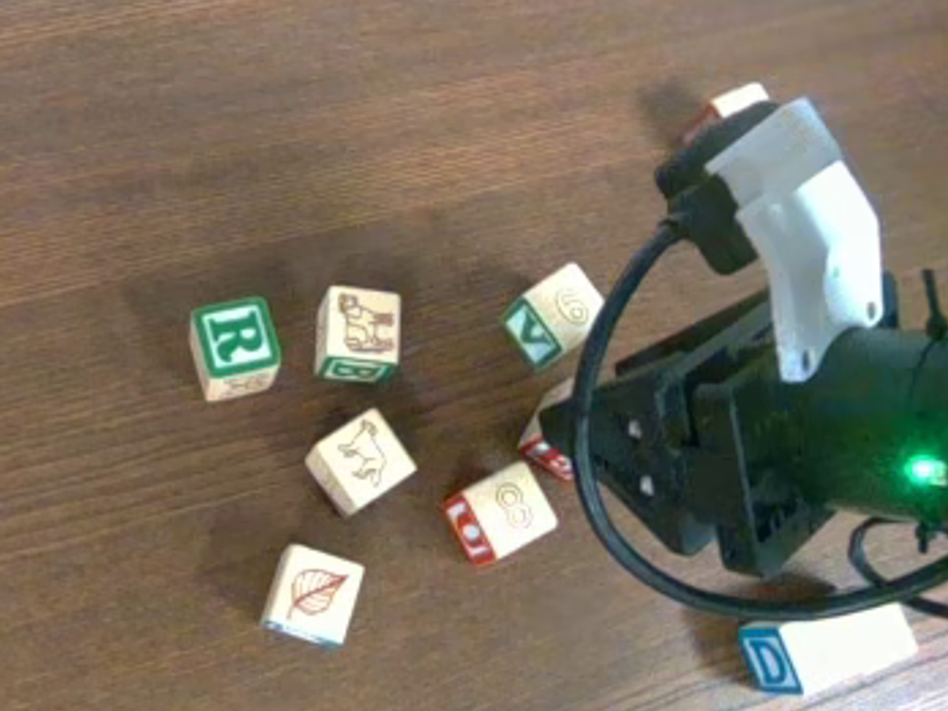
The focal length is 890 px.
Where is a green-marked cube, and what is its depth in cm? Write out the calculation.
Pixel: (232, 341)
Edges: (193, 358), (275, 338)
Apparent size = √((275 - 193)² + (358 - 338)²) = 84 px
True size ≈ 3.3 cm
Depth = focal length · true size / apparent size = 890 · 3.3 / 84 = 35.0 cm
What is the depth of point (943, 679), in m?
0.413
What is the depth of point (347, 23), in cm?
42.8
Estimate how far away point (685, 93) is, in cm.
45.9
